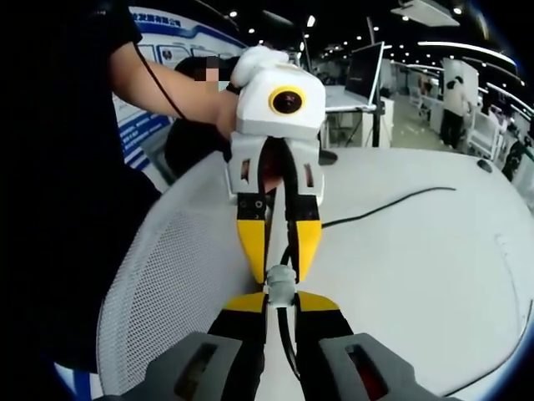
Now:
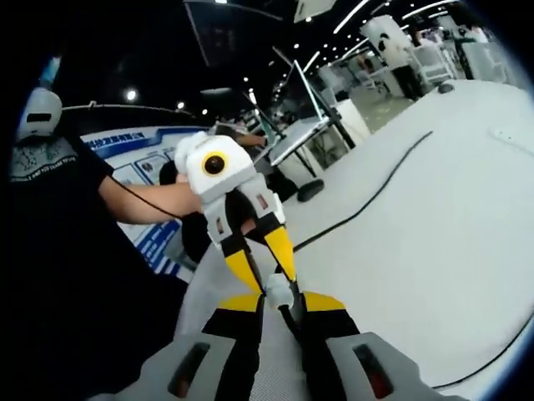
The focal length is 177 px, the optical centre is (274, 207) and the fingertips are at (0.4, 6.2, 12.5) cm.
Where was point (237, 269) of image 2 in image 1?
[247, 238]
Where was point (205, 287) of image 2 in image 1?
[179, 206]
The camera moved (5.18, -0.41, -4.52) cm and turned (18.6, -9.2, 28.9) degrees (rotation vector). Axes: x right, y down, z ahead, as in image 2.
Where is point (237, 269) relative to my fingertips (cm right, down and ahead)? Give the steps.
In image 1: (247, 238)
Lens distortion: small
Corrected for the turn = (247, 238) rotated by (-18.6, 9.2, -28.9) degrees = (309, 304)
Disparity in x = 309 - 237 = 72 px
Pixels from centre = 309 - 274 = 35 px
Depth = (focal length * move right - pixels from centre * move ahead) / disparity = (177 * 5.18 - 35 * (-4.52)) / 72 = (916.86 - (-158.2)) / 72 = 1075.06 / 72 = 14.9 cm
Right of the camera: about -3.4 cm
Down from the camera: about 5.6 cm
Offset = (right, down, depth) - fingertips = (-3.4, 5.6, 14.9) - (0.4, 6.2, 12.5) = (-3.8, -0.6, 2.4) cm
Would closing now pinch that exact spot? no
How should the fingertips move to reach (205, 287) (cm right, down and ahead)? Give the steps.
In image 1: (179, 206)
Lens distortion: too large to triangulate
Depth by eye: about 26.5 cm
Right of the camera: about -11.9 cm
Down from the camera: about 13.8 cm
Offset = (right, down, depth) - fingertips = (-11.9, 13.8, 26.5) - (0.4, 6.2, 12.5) = (-12.3, 7.6, 14.0) cm
Would closing now pinch that exact spot? no
